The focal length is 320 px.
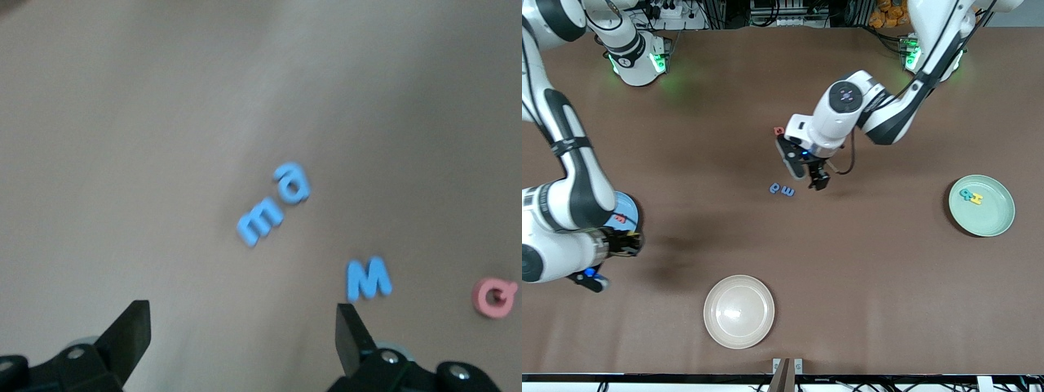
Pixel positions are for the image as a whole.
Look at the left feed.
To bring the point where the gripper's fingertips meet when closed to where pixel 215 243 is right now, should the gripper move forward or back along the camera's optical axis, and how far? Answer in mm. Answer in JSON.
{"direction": "forward", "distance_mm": 107}

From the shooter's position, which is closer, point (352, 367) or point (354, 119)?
point (352, 367)

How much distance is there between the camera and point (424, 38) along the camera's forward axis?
292 mm

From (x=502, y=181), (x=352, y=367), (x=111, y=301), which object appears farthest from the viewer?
(x=502, y=181)

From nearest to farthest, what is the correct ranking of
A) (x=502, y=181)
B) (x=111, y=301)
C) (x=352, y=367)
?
1. (x=352, y=367)
2. (x=111, y=301)
3. (x=502, y=181)

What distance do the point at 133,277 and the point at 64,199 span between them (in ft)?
0.293

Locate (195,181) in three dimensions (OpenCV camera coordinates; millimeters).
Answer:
(-59, -15, 274)

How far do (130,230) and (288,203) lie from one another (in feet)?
0.448

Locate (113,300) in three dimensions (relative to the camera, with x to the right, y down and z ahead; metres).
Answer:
(-0.127, 0.085, 0.264)

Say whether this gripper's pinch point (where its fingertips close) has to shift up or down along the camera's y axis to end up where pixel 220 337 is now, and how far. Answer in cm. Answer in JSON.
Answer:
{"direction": "down", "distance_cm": 5.5}

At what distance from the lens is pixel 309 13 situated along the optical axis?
28.8 cm

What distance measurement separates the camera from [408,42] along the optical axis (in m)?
0.291

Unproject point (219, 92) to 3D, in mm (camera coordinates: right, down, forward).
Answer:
(-39, -95, 280)

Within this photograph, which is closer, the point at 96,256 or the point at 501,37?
the point at 96,256

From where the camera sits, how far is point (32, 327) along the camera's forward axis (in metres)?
0.260

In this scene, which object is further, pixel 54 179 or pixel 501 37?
pixel 501 37

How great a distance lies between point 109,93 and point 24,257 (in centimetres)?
15.7

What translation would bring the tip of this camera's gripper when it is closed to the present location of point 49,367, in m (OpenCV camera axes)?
(-0.060, -0.007, -0.061)

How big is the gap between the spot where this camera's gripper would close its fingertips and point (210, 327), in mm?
118

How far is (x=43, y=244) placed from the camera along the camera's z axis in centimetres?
26.4

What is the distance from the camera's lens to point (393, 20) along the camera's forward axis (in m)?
0.292

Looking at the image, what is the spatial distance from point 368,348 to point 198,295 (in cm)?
18.2

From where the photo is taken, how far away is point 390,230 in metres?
0.280

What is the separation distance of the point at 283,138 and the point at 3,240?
25.2 cm

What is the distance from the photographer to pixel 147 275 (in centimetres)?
26.7

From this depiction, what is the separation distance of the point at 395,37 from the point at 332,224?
7.23 inches

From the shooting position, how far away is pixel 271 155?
278 millimetres
